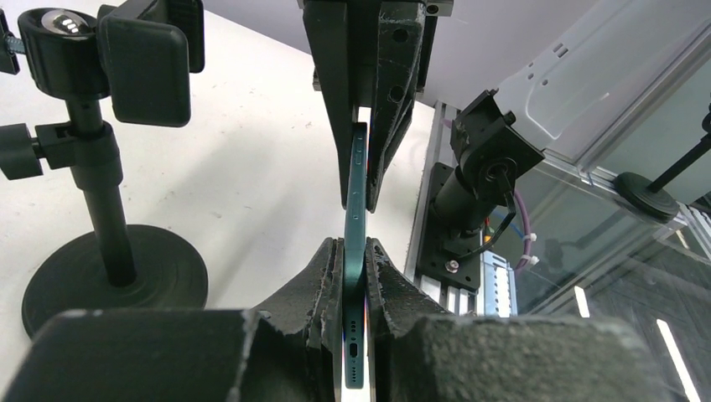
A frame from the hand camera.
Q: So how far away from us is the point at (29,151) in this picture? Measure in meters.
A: 0.156
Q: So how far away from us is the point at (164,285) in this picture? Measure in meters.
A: 0.264
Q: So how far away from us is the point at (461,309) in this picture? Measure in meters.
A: 0.361
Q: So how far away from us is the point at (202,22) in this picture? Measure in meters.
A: 0.175
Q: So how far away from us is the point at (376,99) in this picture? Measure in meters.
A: 0.201
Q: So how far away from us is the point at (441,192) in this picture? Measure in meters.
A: 0.426
